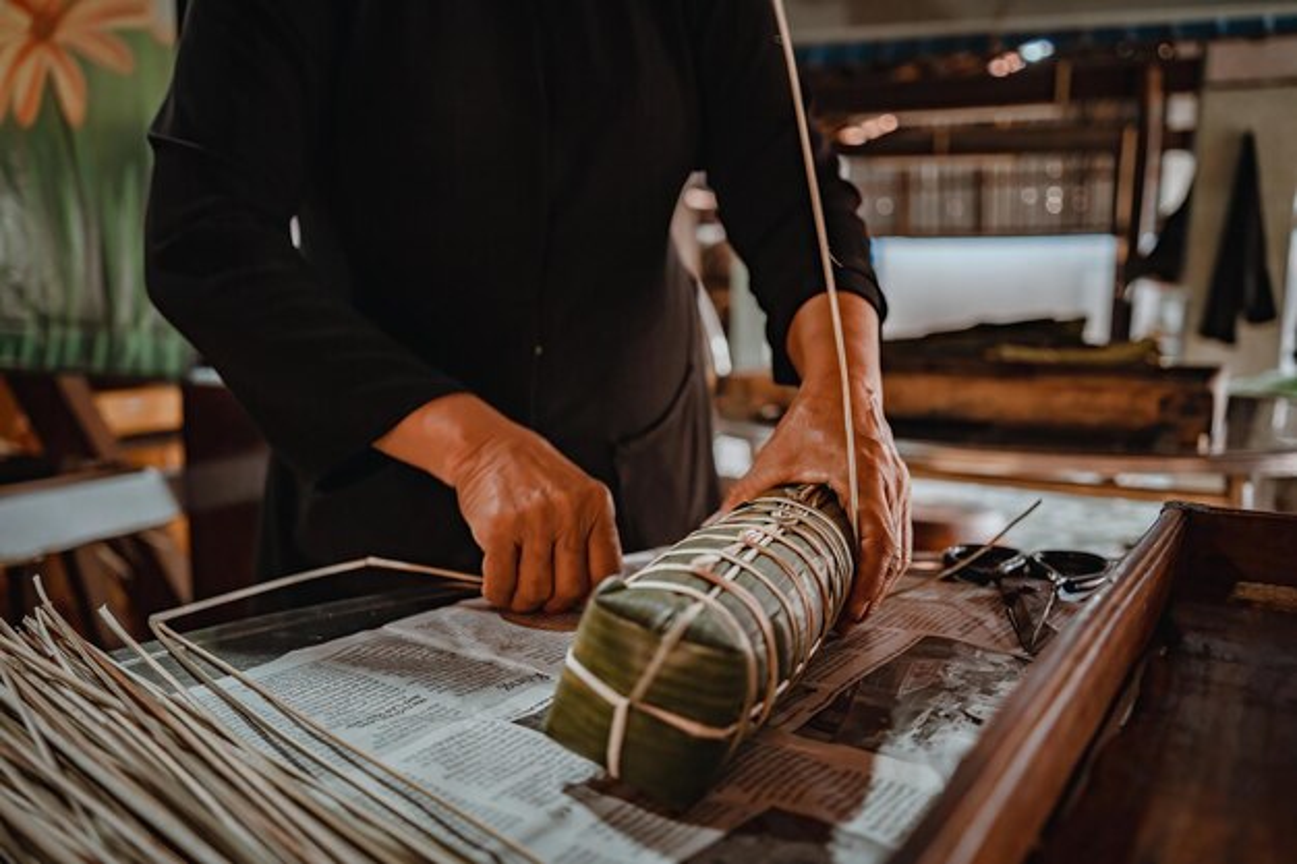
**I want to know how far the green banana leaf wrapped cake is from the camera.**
It's 802mm away.

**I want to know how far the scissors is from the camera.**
It's 1100mm away.

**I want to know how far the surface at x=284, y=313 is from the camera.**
It's 1158mm away.

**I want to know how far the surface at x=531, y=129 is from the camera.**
It's 1278mm away.

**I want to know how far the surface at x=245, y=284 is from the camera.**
It's 1158mm away.

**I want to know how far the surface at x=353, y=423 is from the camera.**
It's 1141mm away.

